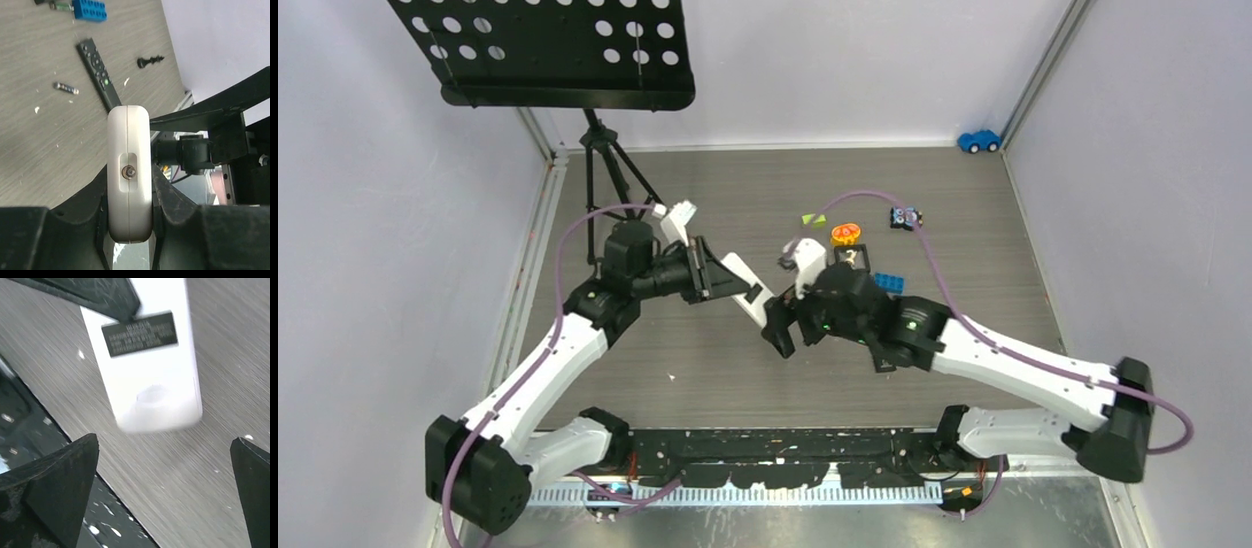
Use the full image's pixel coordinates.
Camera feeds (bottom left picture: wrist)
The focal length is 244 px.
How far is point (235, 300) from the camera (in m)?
0.346
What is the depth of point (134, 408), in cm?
14.2
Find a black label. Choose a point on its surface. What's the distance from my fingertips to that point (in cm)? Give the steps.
Where the fingertips would meet: pixel (163, 441), depth ≈ 14.9 cm
Black label: pixel (139, 333), depth ≈ 12.2 cm
Ahead = object depth - fingertip depth = 12.2 - 14.9 = -2.7 cm
Right of the fingertips ≈ -1.2 cm
Down from the fingertips ≈ -5.7 cm
Total distance = sqrt(ahead^2 + right^2 + down^2) = sqrt((-2.7)^2 + (-1.2)^2 + (-5.7)^2) = 6.4 cm
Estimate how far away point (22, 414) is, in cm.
38.1
